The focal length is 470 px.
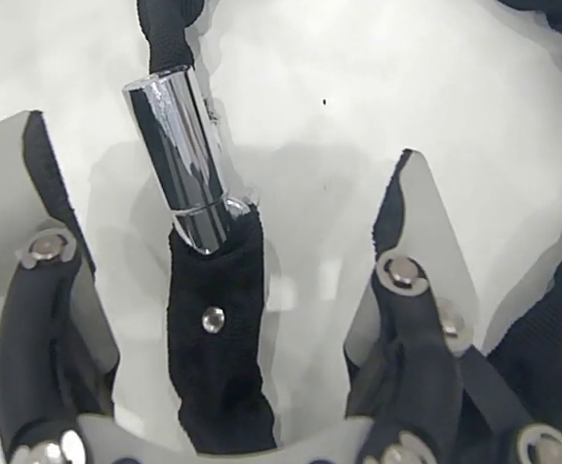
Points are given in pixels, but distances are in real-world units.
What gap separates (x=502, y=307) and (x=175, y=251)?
9.9 centimetres

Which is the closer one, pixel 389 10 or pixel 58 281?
pixel 58 281

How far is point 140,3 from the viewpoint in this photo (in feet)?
0.451

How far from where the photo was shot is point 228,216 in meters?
0.124

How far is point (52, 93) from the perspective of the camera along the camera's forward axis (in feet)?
0.497

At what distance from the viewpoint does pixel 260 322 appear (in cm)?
13.5

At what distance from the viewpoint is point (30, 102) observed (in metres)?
0.151

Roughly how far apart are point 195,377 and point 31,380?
66 mm

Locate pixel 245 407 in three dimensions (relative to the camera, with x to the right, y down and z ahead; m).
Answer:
(-0.010, 0.048, 0.137)

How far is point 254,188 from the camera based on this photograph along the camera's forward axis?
15.2cm

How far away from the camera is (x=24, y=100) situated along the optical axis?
0.496ft

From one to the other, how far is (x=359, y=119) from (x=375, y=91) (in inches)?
0.44

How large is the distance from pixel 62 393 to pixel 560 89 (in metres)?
0.166

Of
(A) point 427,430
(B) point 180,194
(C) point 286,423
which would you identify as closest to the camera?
(A) point 427,430

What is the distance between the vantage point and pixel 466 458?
77 millimetres

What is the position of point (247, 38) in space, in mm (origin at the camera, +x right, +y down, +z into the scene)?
(-11, -67, 155)

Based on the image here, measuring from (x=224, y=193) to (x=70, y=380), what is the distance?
0.061 meters

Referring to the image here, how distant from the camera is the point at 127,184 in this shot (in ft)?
0.493

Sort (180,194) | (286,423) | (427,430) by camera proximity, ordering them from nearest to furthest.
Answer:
(427,430) < (180,194) < (286,423)

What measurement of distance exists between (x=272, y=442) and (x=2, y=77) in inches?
5.86

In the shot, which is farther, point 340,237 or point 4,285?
point 340,237

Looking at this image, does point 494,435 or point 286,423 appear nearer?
point 494,435

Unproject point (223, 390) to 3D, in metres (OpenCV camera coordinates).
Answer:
(-0.015, 0.042, 0.132)
